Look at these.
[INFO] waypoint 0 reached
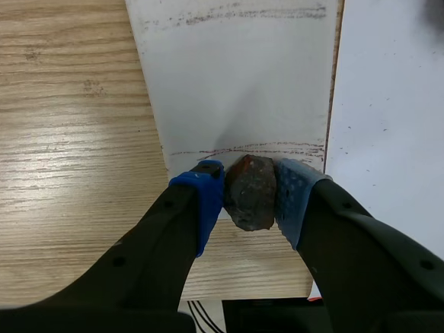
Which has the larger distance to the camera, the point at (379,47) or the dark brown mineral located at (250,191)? I think the dark brown mineral located at (250,191).
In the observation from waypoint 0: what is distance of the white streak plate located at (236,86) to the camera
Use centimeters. I'd say 10.6 cm.
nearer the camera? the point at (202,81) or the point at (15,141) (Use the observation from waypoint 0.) That would be the point at (202,81).
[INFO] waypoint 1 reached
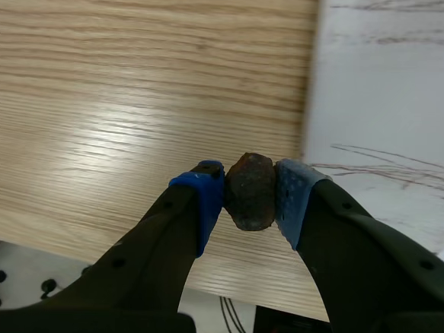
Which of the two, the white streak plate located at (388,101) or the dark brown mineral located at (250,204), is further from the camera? The dark brown mineral sits farther back.
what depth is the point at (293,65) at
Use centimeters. Maybe 11.2 cm.
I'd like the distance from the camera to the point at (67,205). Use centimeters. The point at (67,205) sits about 19.0 cm away.
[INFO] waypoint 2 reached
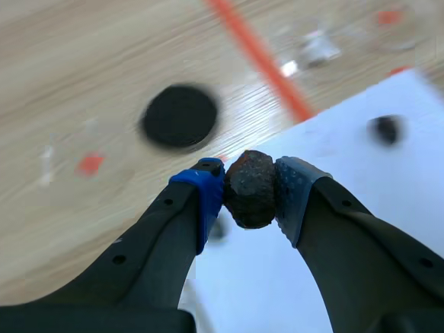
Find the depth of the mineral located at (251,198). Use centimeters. 12.5 cm from the camera.
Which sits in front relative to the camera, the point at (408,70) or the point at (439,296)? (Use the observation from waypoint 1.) I'd say the point at (439,296).
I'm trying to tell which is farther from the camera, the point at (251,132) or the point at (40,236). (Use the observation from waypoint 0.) The point at (40,236) is the more distant one.
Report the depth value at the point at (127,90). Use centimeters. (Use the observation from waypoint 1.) Roughly 13.7 cm.
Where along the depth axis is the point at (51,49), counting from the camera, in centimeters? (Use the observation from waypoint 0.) About 10.9 cm from the camera.
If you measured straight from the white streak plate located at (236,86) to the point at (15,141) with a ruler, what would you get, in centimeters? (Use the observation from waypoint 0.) approx 9.9 cm
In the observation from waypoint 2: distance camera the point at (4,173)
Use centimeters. I'd say 30.0 cm.
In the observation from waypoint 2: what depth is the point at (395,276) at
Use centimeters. That's 6.9 cm.
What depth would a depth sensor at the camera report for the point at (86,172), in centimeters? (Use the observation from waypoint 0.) It's roughly 13.7 cm from the lens.
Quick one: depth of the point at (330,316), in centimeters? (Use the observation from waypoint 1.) The depth is 9.7 cm.
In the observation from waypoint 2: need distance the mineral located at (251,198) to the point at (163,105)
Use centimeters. ~21.7 cm
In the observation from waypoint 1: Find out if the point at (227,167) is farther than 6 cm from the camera Yes
